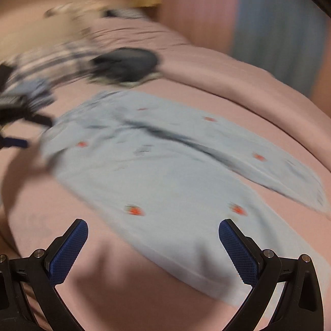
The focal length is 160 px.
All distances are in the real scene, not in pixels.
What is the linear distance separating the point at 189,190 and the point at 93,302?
17.7 centimetres

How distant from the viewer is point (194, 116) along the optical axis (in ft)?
1.169

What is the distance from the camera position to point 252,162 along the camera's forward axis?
0.846 ft

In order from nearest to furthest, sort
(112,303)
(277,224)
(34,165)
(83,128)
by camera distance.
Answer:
(112,303) < (277,224) < (34,165) < (83,128)

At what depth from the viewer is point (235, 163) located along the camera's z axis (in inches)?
9.64

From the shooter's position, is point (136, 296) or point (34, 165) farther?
point (34, 165)

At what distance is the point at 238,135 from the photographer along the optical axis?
0.316m

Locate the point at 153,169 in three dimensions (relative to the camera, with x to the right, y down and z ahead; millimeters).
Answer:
(-17, 6, 225)

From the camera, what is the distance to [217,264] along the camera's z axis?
0.137m

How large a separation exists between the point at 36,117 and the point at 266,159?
389 mm

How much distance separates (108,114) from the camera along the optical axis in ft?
1.106

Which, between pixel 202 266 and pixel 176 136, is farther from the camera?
pixel 176 136

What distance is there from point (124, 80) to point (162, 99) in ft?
0.618

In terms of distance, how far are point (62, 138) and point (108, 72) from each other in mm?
353

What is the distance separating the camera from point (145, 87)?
0.482 metres

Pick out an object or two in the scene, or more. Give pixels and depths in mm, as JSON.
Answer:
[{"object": "dark garment", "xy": [126, 65], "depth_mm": 447}]

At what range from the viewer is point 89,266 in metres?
0.125

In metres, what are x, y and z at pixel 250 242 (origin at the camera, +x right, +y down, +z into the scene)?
(0.050, 0.043, 0.073)
